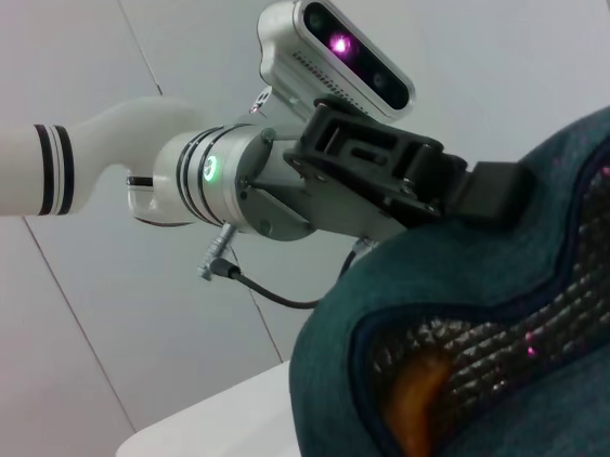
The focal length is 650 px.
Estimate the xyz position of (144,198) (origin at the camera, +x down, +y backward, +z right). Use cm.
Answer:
(-2.0, -43.2, -10.5)

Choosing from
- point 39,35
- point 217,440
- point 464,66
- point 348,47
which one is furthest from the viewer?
point 39,35

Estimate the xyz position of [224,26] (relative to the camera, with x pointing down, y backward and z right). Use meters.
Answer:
(-0.382, -1.252, -0.151)

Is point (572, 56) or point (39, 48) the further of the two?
point (39, 48)

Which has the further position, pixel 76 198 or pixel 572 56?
pixel 572 56

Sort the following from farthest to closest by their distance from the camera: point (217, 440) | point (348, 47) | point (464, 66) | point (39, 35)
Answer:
1. point (39, 35)
2. point (464, 66)
3. point (217, 440)
4. point (348, 47)

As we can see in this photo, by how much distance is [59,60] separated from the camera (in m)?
1.236

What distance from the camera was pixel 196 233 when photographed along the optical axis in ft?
4.204

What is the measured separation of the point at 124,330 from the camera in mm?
1292

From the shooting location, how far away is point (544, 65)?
0.670 metres

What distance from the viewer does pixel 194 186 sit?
0.358 metres

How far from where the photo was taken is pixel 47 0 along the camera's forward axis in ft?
4.013

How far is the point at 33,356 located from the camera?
128.3 cm

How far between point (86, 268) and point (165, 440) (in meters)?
0.719

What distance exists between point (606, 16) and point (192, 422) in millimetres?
526

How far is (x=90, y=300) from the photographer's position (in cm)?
128.0

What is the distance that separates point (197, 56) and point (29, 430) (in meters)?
0.798

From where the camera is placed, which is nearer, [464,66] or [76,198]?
[76,198]

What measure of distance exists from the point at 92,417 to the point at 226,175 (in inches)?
44.25

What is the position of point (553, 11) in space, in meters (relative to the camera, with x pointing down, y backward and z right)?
(-0.205, -0.626, 0.234)

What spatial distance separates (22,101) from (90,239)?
284 millimetres

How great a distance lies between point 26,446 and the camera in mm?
1299

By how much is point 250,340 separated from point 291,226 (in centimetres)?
99.9
